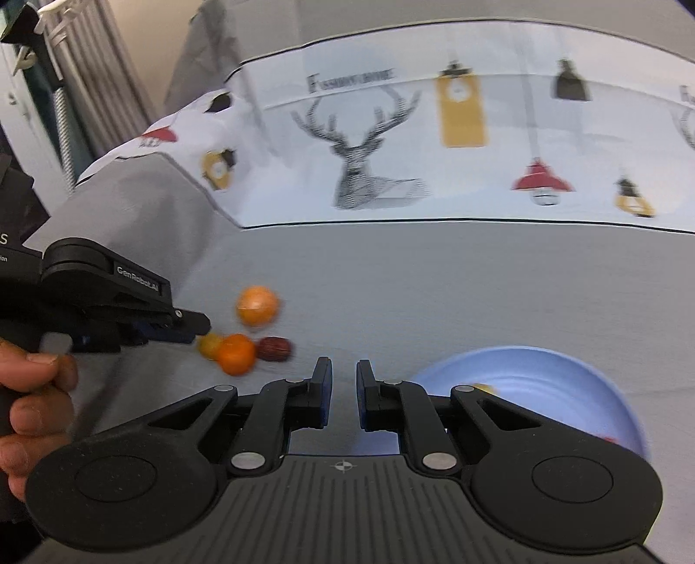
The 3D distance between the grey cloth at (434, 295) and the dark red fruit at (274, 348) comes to 15cm.
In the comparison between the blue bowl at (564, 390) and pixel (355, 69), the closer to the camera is the blue bowl at (564, 390).
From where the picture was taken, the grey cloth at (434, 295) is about 29cm away.
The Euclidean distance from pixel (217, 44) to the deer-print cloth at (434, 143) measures 46cm.
